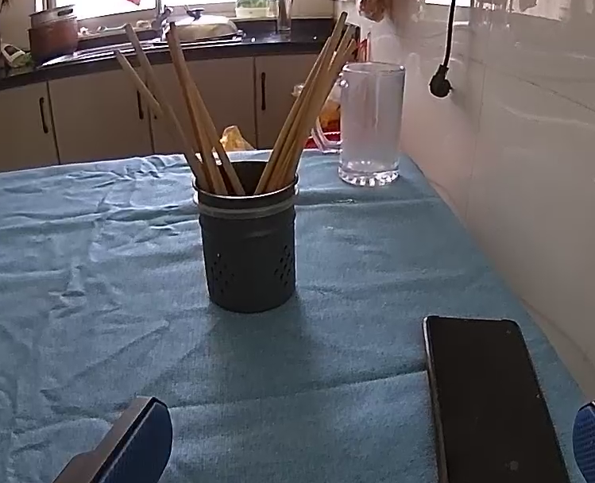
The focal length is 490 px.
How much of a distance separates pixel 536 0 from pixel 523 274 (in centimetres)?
36.0

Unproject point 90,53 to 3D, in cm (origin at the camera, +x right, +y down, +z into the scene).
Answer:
(-82.5, -72.6, 168.7)

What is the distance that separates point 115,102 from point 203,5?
73.2 cm

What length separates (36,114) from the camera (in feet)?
5.017

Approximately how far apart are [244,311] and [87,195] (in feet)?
1.141

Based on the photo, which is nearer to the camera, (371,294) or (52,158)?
(371,294)

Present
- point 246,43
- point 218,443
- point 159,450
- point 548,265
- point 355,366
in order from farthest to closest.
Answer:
point 246,43
point 548,265
point 355,366
point 218,443
point 159,450

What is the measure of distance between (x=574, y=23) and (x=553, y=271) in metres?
0.292

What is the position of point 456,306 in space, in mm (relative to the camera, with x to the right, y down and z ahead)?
(131, 54, 388)

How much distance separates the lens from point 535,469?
230 mm

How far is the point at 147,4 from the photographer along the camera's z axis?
1914 millimetres

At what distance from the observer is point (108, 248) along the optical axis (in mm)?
486

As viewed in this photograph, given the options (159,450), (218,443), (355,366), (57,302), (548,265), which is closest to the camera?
(159,450)

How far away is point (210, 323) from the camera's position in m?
0.376

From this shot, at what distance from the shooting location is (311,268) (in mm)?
445

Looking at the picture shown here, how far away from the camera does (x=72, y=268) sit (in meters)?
0.450

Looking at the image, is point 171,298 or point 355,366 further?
point 171,298

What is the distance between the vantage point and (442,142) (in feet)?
2.807

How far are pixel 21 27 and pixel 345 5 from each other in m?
1.463

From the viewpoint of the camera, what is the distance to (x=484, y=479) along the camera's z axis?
9.04 inches

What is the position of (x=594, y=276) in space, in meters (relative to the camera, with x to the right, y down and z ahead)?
(0.306, 0.035, 0.438)

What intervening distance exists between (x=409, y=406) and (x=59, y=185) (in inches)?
22.77
